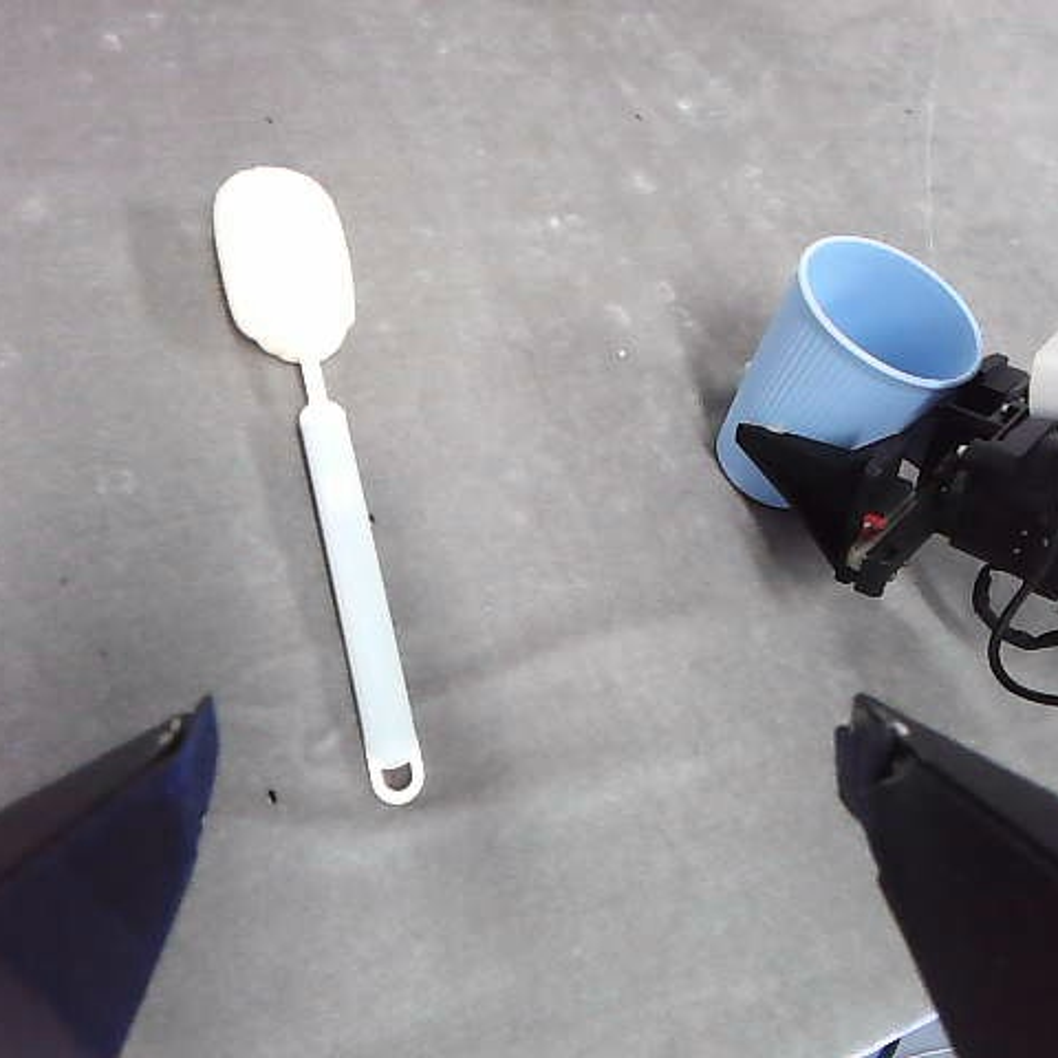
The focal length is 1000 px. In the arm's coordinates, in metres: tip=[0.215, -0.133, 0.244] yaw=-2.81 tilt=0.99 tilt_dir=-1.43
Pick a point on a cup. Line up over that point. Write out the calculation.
Cup: pixel (847, 364)
Going straight down, the gripper lands at: (327, 1022)
Error right in the image: about 0.159 m
Error up in the image: about 0.217 m
Image right, in the arm's axes = (cos(yaw), sin(yaw)) = (cos(-2.81), sin(-2.81)) = (-0.946, -0.326)
Image up, in the arm's axes = (-sin(yaw), cos(yaw)) = (0.326, -0.946)
Move = error right * image right + error up * image up = 0.159 * (-0.946, -0.326) + 0.217 * (0.326, -0.946) = (-0.080, -0.257) m
Target = tip + move = (0.215, -0.133) + (-0.080, -0.257) = (0.135, -0.390) m
Length of the move = sqrt((-0.080)^2 + (-0.257)^2) = 0.269 m
Lined up to begin with (within 0.02 m)? 0.269 >= 0.02, so no
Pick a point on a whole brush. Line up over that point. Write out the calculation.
Whole brush: pixel (351, 554)
Going straight down, the gripper lands at: (327, 1022)
Error right in the image: about -0.011 m (measured parallel to the ground, though from here the point appears right of the landing spot)
Error up in the image: about 0.161 m
Image right, in the arm's axes = (cos(yaw), sin(yaw)) = (cos(-2.81), sin(-2.81)) = (-0.946, -0.326)
Image up, in the arm's axes = (-sin(yaw), cos(yaw)) = (0.326, -0.946)
Move = error right * image right + error up * image up = -0.011 * (-0.946, -0.326) + 0.161 * (0.326, -0.946) = (0.063, -0.149) m
Target = tip + move = (0.215, -0.133) + (0.063, -0.149) = (0.278, -0.282) m
Length of the move = sqrt(0.063^2 + (-0.149)^2) = 0.162 m
Lined up to begin with (within 0.02 m)? 0.162 >= 0.02, so no
